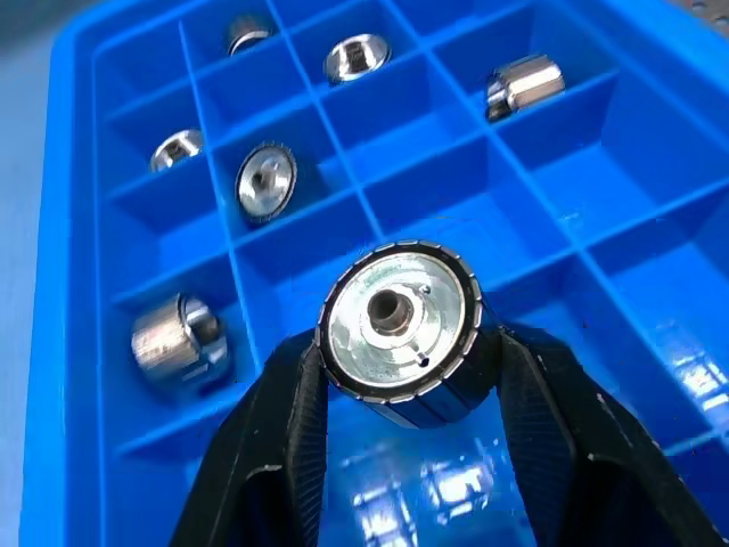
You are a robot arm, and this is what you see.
The camera sees the surface at (63,443) at a depth of 4.7 in.
Looking at the surface at (90,45) and the surface at (106,337), the camera sits closer to the surface at (106,337).
The surface at (227,271) has a depth from the camera of 6.9 in.
The segment joining the surface at (63,443) and the surface at (573,332) has a length of 6.1 in.
The estimated depth of the surface at (66,140) from the camera is 7.7 in.
